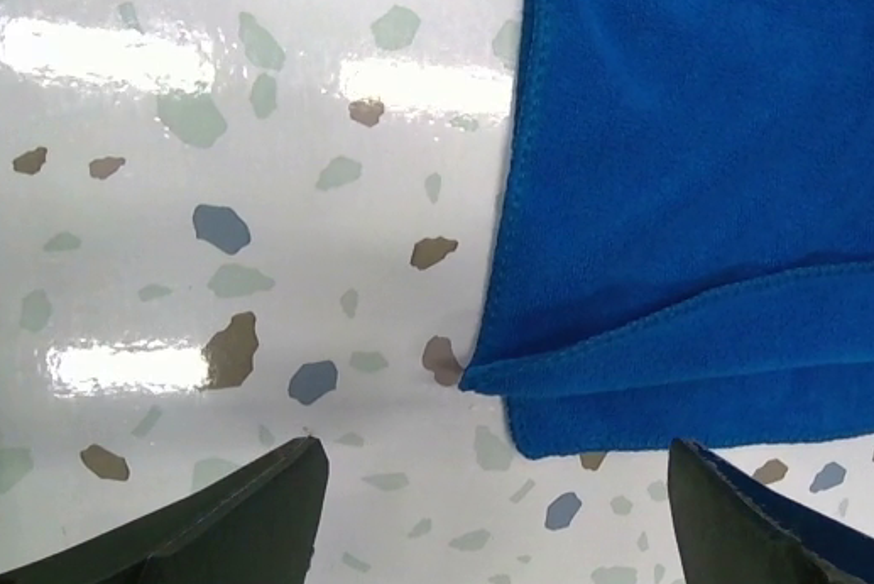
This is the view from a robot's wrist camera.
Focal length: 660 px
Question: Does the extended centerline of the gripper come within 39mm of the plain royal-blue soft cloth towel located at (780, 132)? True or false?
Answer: false

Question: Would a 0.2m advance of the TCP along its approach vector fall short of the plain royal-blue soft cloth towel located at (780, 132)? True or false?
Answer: false

